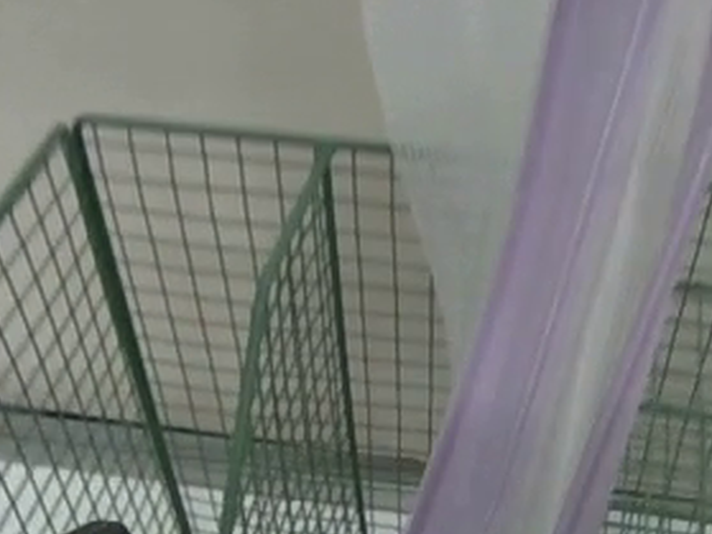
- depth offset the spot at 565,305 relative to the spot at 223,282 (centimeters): -39.0
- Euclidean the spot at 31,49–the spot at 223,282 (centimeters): 13.2
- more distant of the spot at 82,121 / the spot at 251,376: spot at 82,121
